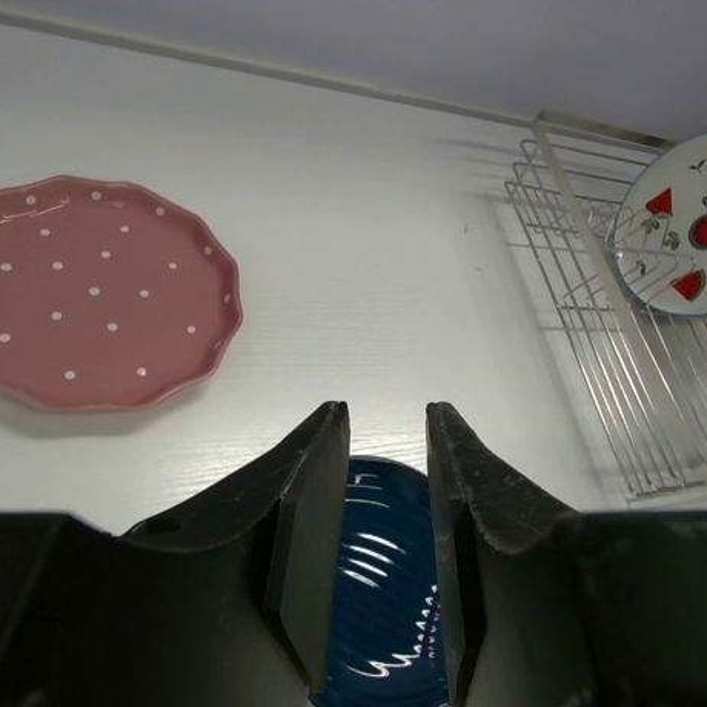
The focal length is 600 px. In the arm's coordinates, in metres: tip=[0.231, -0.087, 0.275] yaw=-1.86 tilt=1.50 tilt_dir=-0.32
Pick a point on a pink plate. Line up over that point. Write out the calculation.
Pink plate: at (77, 292)
Going straight down, the gripper lands at: (217, 612)
Error right in the picture ~ -0.130 m
Error up in the picture ~ 0.191 m
Picture right, in the arm's axes = (cos(yaw), sin(yaw)) = (cos(-1.86), sin(-1.86)) = (-0.285, -0.958)
Picture up, in the arm's axes = (-sin(yaw), cos(yaw)) = (0.958, -0.285)
Move = error right * picture right + error up * picture up = -0.130 * (-0.285, -0.958) + 0.191 * (0.958, -0.285) = (0.220, 0.070) m
Goal = tip + move = (0.231, -0.087) + (0.220, 0.070) = (0.451, -0.017) m
Distance to move = sqrt(0.220**2 + 0.070**2) = 0.231 m
Lined up already (within 0.02 m)? 0.231 >= 0.02, so no
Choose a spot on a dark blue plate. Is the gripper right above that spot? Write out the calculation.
Dark blue plate: at (385, 637)
Going straight down, the gripper lands at: (217, 612)
Error right in the picture ~ 0.100 m
Error up in the picture ~ -0.009 m
Picture right, in the arm's axes = (cos(yaw), sin(yaw)) = (cos(-1.86), sin(-1.86)) = (-0.285, -0.958)
Picture up, in the arm's axes = (-sin(yaw), cos(yaw)) = (0.958, -0.285)
Move = error right * picture right + error up * picture up = 0.100 * (-0.285, -0.958) + (-0.009) * (0.958, -0.285) = (-0.037, -0.093) m
Goal = tip + move = (0.231, -0.087) + (-0.037, -0.093) = (0.194, -0.180) m
Distance to move = sqrt((-0.037)**2 + (-0.093)**2) = 0.100 m
Lined up (within 0.02 m)? 0.100 >= 0.02, so no
